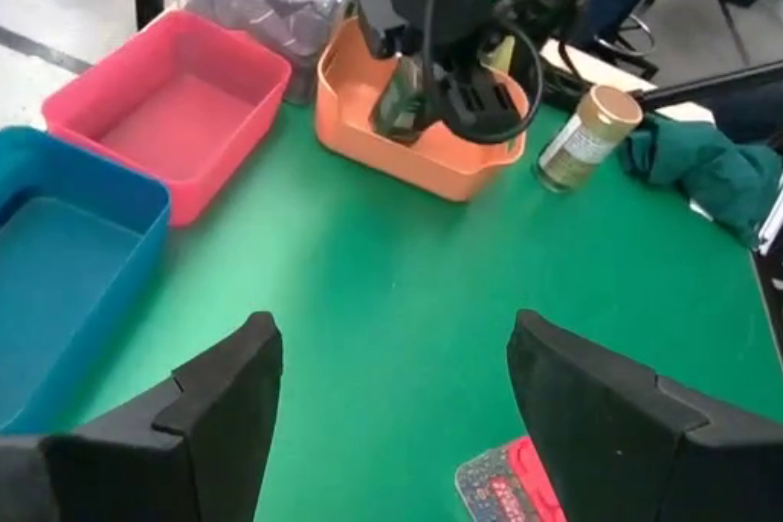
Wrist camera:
How far should I advance the hand so its fingertips are level with the orange bin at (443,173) (metres)?
0.375 metres
gripper has to go left to reach the orange bin? (Y/N)
N
